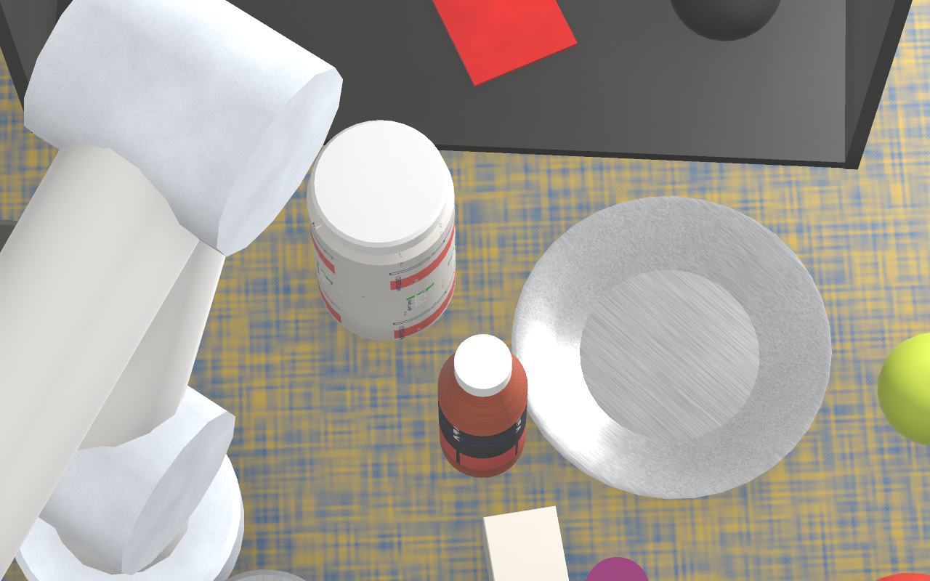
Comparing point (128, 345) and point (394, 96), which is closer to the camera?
point (128, 345)

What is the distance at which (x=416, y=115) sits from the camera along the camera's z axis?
170.0 centimetres

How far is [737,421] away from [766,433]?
19mm

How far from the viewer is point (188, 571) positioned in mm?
1581

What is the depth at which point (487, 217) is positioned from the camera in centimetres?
168.8

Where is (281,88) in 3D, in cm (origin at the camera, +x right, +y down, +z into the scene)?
(-7.9, -8.6, 125.9)

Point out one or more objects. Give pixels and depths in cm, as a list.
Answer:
- bottle [482,407]: 153.6 cm

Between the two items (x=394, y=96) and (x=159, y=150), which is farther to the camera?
(x=394, y=96)

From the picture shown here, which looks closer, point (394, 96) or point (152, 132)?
point (152, 132)

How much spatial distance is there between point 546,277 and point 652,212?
72mm

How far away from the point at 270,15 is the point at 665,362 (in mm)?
312

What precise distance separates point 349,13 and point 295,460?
10.71 inches

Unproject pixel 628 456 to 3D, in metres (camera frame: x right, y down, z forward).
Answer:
(0.091, 0.092, 1.627)

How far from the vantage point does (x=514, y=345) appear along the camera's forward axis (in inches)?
64.55

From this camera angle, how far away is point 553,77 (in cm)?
170.8

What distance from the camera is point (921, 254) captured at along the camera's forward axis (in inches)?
66.11

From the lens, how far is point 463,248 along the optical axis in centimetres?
168.1

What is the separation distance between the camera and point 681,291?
1668mm
